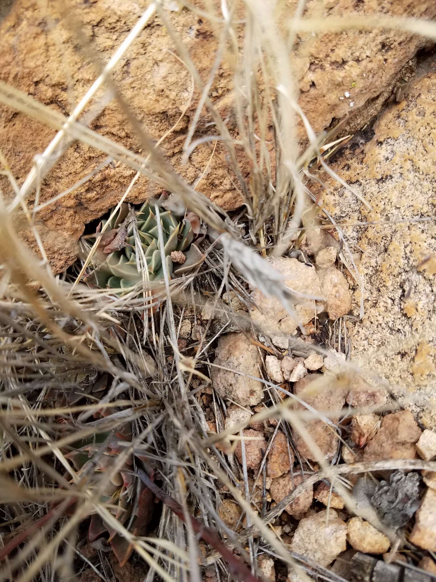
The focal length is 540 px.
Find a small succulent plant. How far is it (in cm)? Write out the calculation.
Location: (114, 488)
Opposite edges: (103, 414), (128, 559)
Size in pixels = √((128 − 103)² + (559 − 414)²) = 147 px
Real size ≈ 8.6 cm
Depth = focal length × real size / size in pixels = 540 × 8.6 / 147 = 31.6 cm
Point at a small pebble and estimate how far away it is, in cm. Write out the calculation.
Location: (366, 537)
Opposite edges: (346, 524), (387, 550)
Size in pixels = √((387 − 346)² + (550 − 524)²) = 49 px
Real size ≈ 2.6 cm
Depth = focal length × real size / size in pixels = 540 × 2.6 / 49 = 28.7 cm
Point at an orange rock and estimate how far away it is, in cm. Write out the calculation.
Location: (286, 488)
Opposite edges: (272, 479), (308, 508)
Size in pixels = √((308 − 272)² + (508 − 479)²) = 46 px
Real size ≈ 2.7 cm
Depth = focal length × real size / size in pixels = 540 × 2.7 / 46 = 31.7 cm
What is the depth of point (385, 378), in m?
0.32
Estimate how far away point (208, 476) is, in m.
0.33
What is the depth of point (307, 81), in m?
0.33
